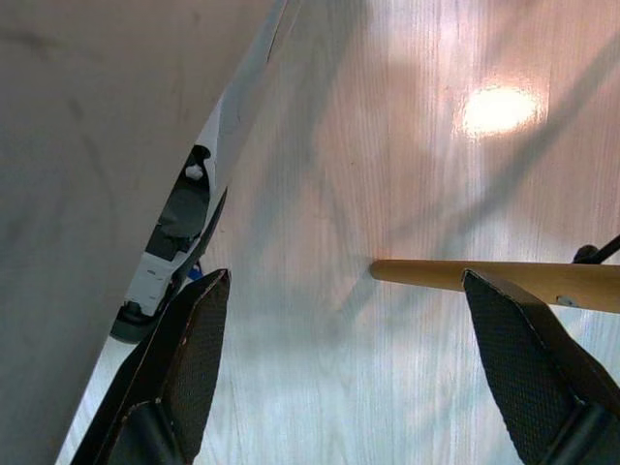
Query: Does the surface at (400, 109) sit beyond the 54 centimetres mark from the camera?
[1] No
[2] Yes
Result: [1]
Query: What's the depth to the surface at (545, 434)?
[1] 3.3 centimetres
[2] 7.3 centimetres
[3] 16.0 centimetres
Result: [2]
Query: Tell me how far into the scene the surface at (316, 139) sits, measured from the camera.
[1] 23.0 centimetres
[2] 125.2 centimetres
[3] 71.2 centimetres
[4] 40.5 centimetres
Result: [4]
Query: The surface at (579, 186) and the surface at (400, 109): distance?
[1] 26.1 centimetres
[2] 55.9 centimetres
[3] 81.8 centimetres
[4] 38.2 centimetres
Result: [1]
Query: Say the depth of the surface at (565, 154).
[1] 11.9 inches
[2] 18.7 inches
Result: [2]
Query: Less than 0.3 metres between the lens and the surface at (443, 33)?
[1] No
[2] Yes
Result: [1]
